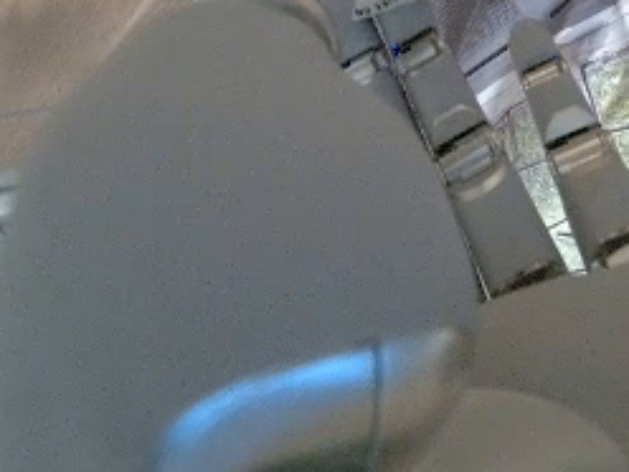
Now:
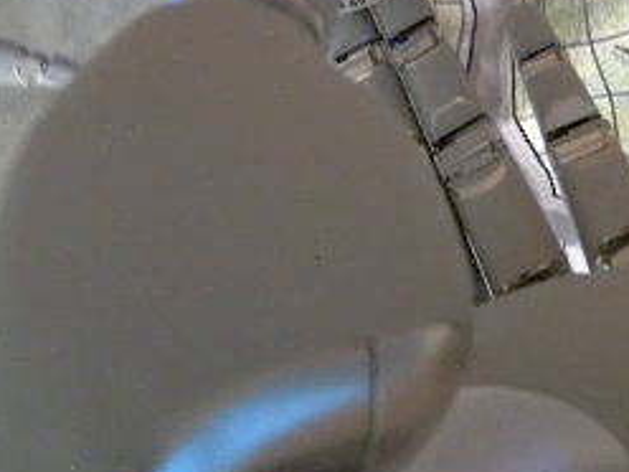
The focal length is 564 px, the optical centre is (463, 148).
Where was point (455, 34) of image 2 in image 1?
hidden
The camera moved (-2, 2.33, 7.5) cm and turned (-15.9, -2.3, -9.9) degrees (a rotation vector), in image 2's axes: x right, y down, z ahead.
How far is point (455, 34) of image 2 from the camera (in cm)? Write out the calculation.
In image 1: hidden, so can't triangulate
Depth: about 74.2 cm
